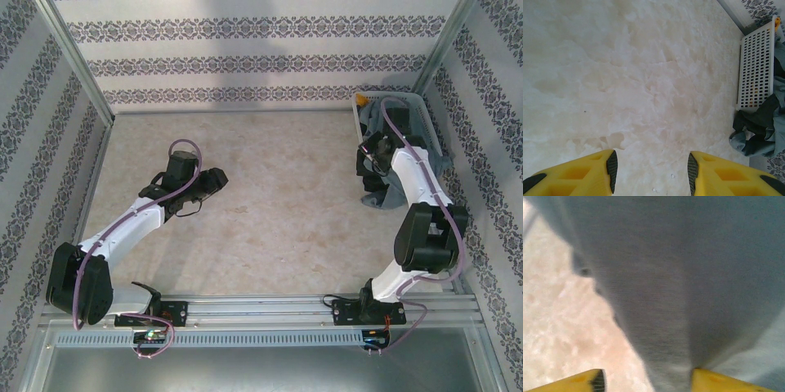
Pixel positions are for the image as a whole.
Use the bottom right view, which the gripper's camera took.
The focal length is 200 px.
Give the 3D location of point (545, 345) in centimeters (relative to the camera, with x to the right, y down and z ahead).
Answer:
(-18.6, 8.8, 33.1)

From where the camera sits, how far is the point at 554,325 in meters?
0.324

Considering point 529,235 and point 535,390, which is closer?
point 535,390

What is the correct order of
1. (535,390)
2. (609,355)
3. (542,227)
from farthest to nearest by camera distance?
(542,227) > (609,355) > (535,390)

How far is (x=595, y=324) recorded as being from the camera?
29.2cm

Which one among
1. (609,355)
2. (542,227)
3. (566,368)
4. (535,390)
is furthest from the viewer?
(542,227)

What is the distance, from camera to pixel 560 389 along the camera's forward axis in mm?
69

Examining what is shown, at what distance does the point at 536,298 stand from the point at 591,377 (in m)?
0.319

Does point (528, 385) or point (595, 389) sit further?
point (528, 385)

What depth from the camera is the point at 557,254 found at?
325 millimetres

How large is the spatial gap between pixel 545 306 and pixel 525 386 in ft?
0.516

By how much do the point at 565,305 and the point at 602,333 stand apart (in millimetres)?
83

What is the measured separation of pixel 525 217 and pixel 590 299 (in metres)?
0.205

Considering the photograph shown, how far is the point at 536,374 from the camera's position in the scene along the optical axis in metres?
0.337

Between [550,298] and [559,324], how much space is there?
0.047 metres

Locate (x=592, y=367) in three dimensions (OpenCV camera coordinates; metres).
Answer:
(-0.093, 0.111, 0.292)

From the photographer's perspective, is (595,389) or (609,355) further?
(609,355)

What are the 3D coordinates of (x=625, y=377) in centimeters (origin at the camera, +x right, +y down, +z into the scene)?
(-3.9, 11.6, 27.1)

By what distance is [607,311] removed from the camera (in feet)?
0.935

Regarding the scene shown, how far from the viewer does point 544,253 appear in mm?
336

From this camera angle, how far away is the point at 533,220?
34.9cm

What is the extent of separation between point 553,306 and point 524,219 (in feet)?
0.553

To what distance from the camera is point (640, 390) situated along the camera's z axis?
0.860 ft
